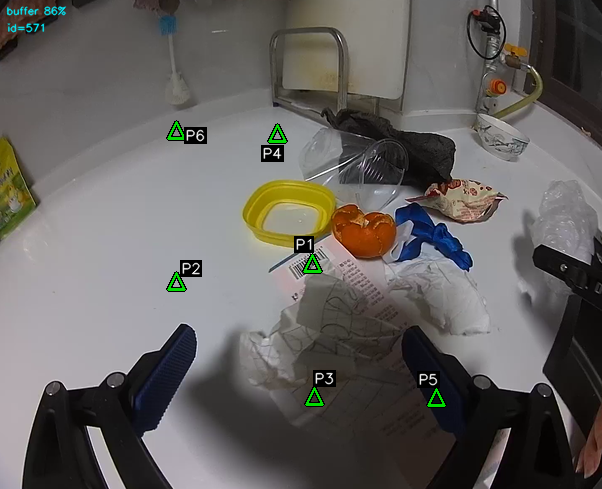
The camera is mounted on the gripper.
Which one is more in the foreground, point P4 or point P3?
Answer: point P3
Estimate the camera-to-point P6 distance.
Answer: 419 mm
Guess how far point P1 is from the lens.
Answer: 177 mm
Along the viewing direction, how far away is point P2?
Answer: 179 mm
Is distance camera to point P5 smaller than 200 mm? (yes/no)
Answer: yes
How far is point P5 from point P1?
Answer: 122 mm
